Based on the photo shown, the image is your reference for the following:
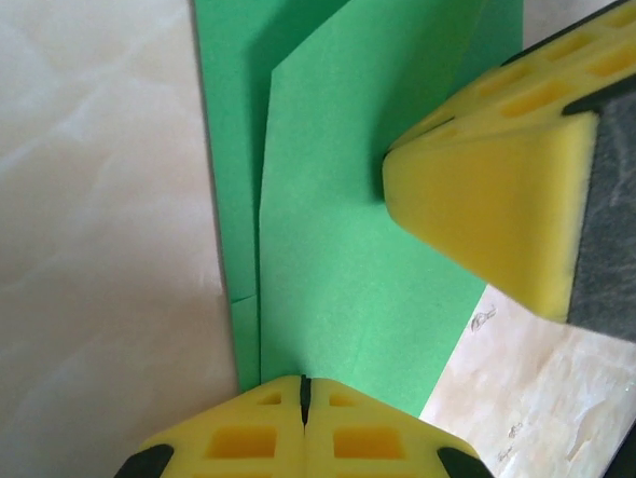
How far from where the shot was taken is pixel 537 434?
7.72 inches

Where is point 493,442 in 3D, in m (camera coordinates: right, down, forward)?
(0.069, 0.081, 0.168)

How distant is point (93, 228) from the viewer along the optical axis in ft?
0.202

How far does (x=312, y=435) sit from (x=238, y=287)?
2.9cm

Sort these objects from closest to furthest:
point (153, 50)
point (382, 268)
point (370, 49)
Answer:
point (153, 50)
point (370, 49)
point (382, 268)

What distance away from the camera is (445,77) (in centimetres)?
9.7

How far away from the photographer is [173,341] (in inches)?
2.88

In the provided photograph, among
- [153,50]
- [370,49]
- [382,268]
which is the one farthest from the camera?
[382,268]

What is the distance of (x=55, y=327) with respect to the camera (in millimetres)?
61

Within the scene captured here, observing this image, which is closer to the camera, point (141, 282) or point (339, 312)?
point (141, 282)

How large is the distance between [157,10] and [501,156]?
56 mm

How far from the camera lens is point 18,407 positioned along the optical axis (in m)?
0.060

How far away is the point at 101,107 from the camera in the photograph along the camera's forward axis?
0.059 m

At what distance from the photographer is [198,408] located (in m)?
0.079

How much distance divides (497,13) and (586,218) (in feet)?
0.223

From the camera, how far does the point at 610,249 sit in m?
0.064

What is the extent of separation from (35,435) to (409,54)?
9.6 centimetres

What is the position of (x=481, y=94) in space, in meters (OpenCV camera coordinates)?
(0.035, -0.031, 0.091)

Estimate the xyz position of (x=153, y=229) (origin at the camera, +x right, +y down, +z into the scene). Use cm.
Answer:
(-2.7, -0.2, 6.7)

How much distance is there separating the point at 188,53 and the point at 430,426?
0.236ft

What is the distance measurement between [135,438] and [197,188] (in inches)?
1.79

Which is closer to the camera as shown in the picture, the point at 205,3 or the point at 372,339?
the point at 205,3

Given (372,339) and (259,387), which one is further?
(372,339)
